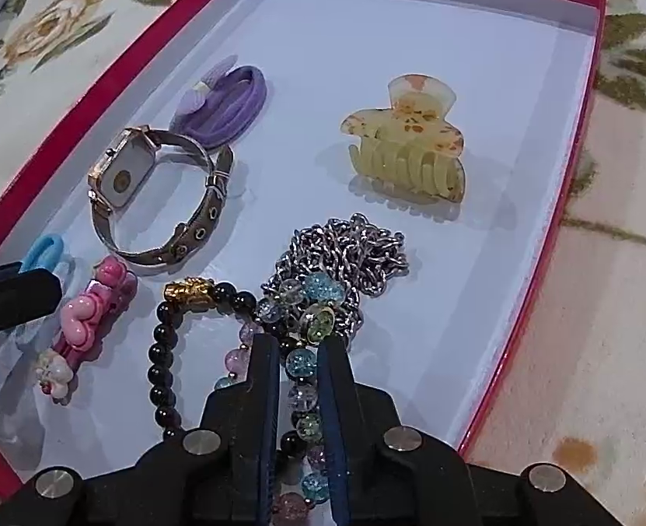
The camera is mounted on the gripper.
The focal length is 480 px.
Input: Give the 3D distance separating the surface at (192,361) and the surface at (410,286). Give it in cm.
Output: 7.2
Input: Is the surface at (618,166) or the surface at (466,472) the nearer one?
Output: surface at (466,472)
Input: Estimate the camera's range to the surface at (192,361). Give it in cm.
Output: 14.6
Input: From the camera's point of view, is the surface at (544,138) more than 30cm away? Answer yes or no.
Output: no
